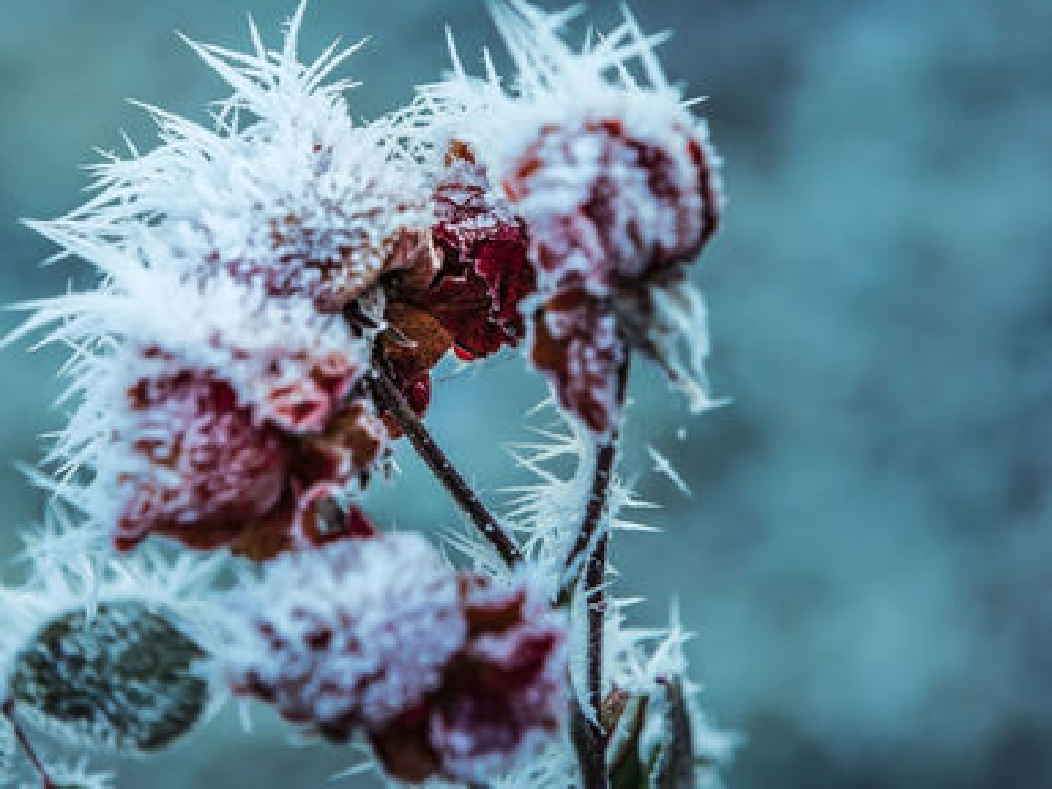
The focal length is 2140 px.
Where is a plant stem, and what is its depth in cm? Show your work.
Location: (594, 596)
Edges: (588, 787), (627, 350)
Span in pixels = √((627 - 588)² + (787 - 350)²) = 439 px
Physical span ≈ 6.3 cm
Distance from the camera = focal length · physical span / span in pixels = 2140 · 6.3 / 439 = 30.7 cm
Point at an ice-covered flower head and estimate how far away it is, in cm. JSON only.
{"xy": [583, 197], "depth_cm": 27.4}
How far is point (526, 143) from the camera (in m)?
0.284
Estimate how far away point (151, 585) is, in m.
0.294
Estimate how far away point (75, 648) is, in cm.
29.0
